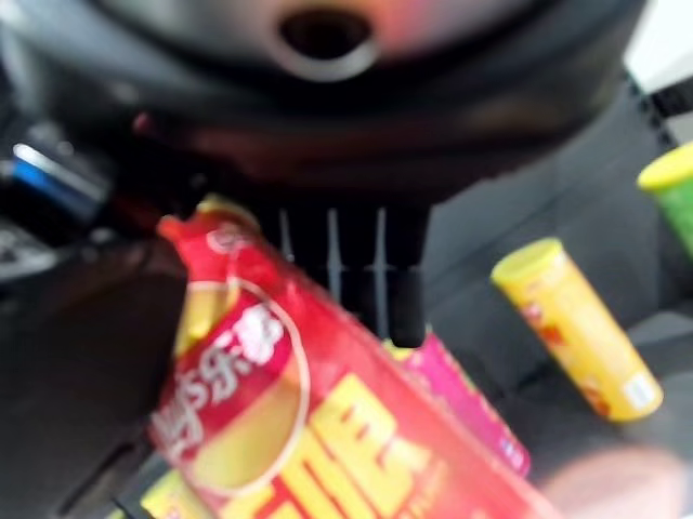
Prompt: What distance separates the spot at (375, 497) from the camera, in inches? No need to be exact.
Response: It's about 3 in away.

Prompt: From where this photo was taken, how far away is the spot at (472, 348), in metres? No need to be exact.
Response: The camera is 0.47 m from the spot at (472, 348).

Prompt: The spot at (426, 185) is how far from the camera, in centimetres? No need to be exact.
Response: About 8 cm from the camera.

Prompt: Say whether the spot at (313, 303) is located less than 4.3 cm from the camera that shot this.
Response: No

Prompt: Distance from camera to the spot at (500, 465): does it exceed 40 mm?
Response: Yes

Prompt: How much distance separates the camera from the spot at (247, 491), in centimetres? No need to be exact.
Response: About 7 cm.

